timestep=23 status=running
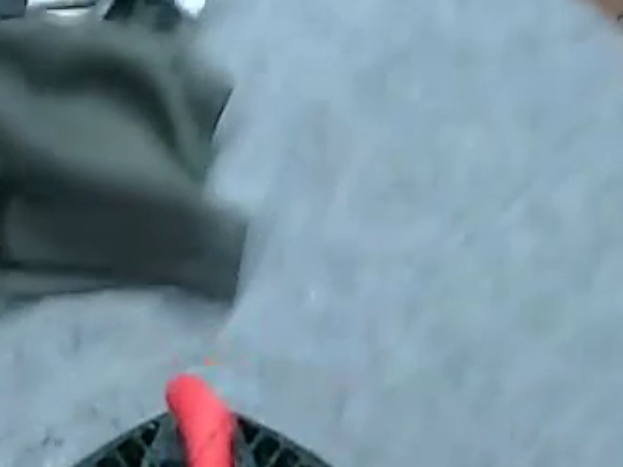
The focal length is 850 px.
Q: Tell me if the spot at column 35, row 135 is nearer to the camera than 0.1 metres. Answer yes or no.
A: no
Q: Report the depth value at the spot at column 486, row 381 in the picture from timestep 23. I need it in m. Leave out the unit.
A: 0.289
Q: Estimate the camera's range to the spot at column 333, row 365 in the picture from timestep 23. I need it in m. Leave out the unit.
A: 0.272
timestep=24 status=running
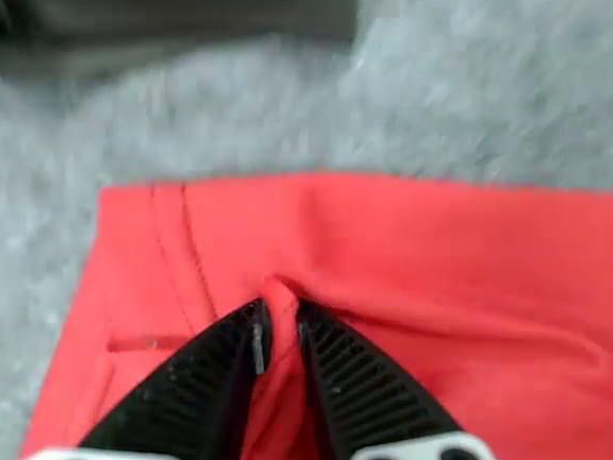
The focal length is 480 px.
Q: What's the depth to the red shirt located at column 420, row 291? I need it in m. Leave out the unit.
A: 0.124
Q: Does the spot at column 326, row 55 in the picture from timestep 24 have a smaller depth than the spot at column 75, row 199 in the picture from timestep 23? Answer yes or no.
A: yes
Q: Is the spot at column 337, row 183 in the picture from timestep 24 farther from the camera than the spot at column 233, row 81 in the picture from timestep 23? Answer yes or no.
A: no
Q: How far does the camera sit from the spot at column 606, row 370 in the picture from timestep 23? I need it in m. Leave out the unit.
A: 0.307
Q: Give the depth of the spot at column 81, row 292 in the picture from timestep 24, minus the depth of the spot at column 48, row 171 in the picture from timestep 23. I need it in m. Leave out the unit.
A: -0.110
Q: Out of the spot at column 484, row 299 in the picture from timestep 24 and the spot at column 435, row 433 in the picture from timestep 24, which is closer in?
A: spot at column 435, row 433 in the picture from timestep 24
